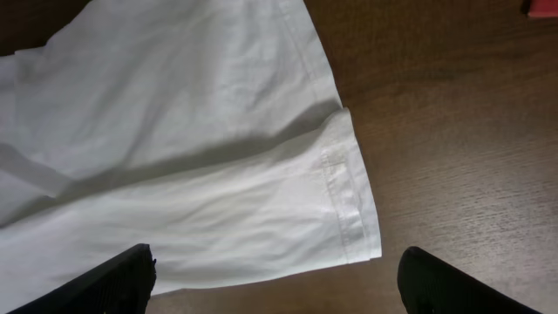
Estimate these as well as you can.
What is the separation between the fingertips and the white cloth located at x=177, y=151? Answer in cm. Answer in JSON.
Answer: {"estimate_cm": 20.4}
